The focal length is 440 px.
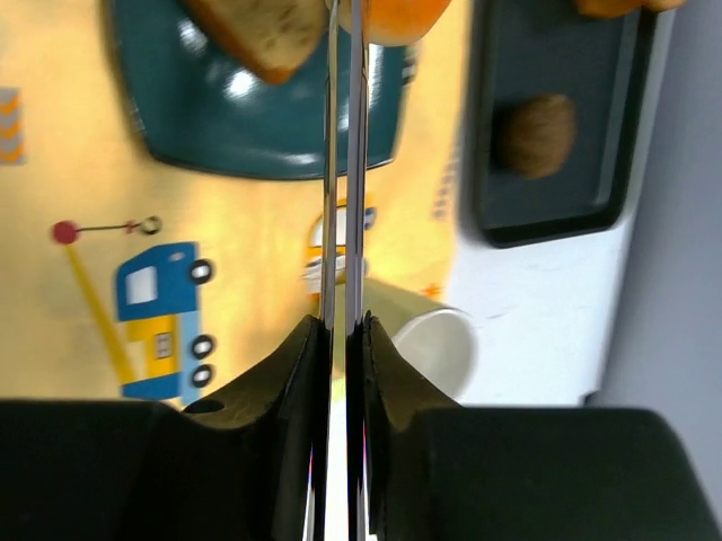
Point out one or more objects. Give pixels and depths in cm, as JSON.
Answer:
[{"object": "plate", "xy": [260, 112], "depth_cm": 27.6}]

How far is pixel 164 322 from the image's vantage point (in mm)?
295

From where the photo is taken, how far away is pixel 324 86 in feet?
0.969

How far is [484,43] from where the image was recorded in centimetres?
36.3

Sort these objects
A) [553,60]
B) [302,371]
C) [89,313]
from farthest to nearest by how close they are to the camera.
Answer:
[553,60]
[89,313]
[302,371]

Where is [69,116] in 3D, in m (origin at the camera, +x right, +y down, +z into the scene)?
(-0.161, -0.089, 0.241)

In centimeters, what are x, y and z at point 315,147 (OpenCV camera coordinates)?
(-3.1, -8.9, 30.0)

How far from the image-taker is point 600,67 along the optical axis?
45.4 centimetres

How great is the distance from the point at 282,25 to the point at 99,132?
0.122 metres

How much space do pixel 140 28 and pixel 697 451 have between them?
701mm

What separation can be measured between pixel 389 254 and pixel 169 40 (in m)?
0.216

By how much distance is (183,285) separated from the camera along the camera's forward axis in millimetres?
295

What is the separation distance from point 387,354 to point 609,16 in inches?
18.29

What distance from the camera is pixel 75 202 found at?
25.2 cm

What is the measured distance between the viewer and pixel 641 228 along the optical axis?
57.9cm

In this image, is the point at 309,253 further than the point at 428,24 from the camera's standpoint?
Yes

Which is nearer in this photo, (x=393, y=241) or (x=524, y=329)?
(x=393, y=241)

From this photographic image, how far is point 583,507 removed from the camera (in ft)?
0.097
